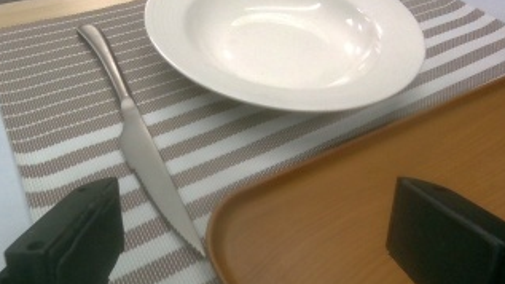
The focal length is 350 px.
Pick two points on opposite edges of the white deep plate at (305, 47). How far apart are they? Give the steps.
Physical size ≈ 19.3 cm
Edge pixels: (156, 47), (424, 47)
Size in the image = 424 - 156 = 268 px
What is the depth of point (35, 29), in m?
0.29
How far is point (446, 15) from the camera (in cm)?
35.1
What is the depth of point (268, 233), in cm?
18.8
